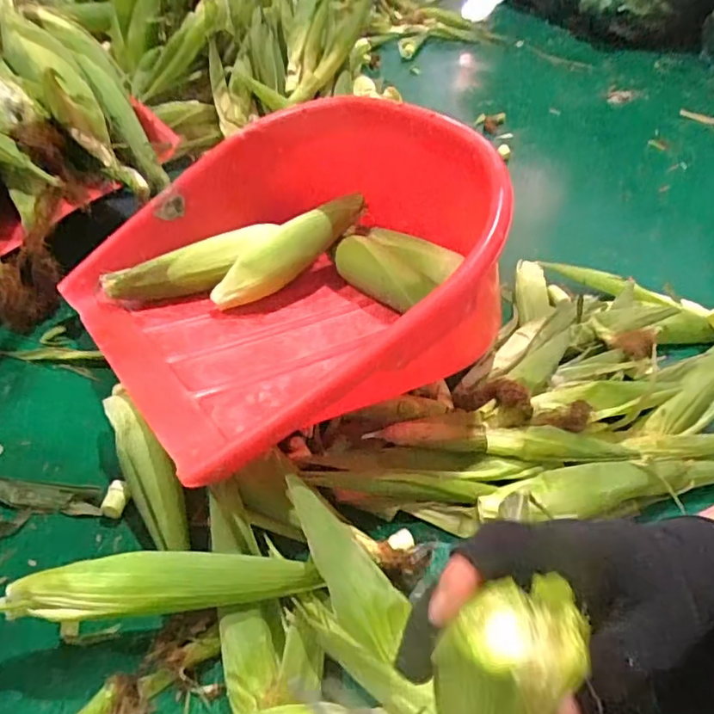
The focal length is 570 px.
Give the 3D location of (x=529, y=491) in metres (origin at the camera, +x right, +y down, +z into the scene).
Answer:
(0.159, 0.124, 0.529)

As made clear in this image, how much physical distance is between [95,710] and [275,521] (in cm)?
19.6

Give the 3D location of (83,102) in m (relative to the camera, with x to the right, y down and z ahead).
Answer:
(-0.374, -0.347, 0.784)

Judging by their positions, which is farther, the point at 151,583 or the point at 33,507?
the point at 33,507

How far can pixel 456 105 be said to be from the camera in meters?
1.406

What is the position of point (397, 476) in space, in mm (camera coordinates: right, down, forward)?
(38, 112, 540)

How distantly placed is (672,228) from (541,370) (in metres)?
0.640

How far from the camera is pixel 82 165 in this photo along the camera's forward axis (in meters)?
0.810

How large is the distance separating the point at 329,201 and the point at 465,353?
33.0 centimetres

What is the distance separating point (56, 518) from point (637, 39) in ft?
7.005

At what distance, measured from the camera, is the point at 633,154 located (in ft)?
4.820

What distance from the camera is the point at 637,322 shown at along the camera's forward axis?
74.8 centimetres

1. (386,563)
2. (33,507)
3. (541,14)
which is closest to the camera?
(386,563)

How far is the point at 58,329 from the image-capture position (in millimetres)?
721

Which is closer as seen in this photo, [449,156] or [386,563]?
[386,563]

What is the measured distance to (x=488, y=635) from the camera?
0.188 m

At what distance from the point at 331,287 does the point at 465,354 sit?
0.254 meters

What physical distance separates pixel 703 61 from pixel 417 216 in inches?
55.65

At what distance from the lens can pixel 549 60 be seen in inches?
69.05

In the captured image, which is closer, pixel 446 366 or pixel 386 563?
pixel 386 563

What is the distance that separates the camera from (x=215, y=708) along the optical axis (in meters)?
0.444

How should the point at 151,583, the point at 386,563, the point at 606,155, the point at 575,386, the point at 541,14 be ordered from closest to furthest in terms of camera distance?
the point at 151,583, the point at 386,563, the point at 575,386, the point at 606,155, the point at 541,14

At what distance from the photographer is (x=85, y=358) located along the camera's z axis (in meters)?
0.688
